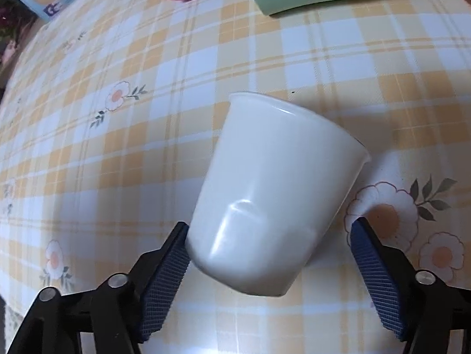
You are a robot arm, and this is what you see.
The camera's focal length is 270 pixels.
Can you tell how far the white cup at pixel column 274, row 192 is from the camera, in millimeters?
Around 87 millimeters
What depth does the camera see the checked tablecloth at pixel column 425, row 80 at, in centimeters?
Around 13.8 centimeters
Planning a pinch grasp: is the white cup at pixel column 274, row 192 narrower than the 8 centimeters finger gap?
Yes
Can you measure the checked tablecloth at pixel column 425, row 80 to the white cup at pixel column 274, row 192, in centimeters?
Around 12.2 centimeters
